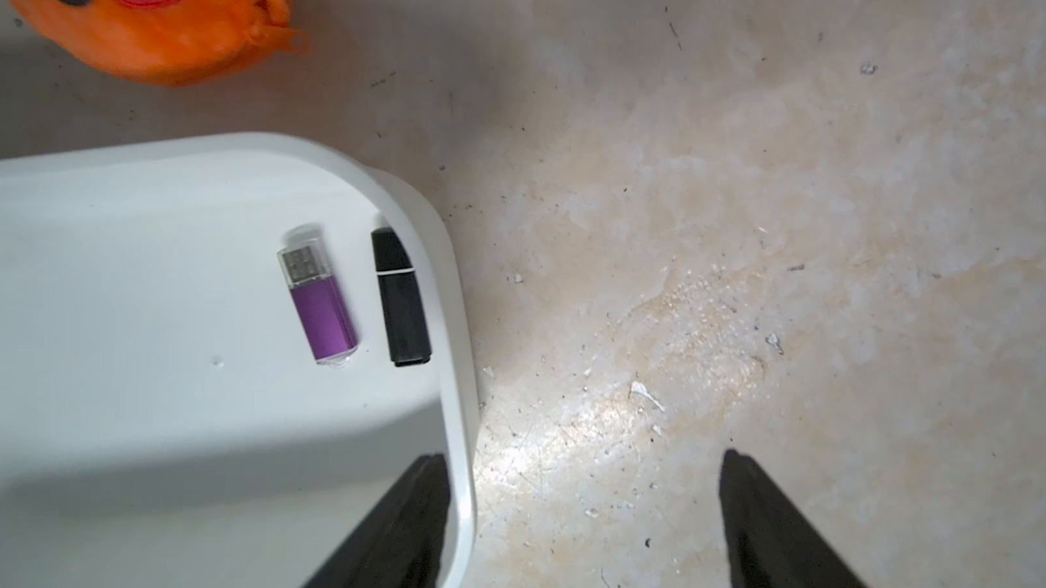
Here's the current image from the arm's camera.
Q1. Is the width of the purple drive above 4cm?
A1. No

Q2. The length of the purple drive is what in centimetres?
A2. 5.1cm

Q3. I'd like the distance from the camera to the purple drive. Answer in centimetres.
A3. 18.7cm

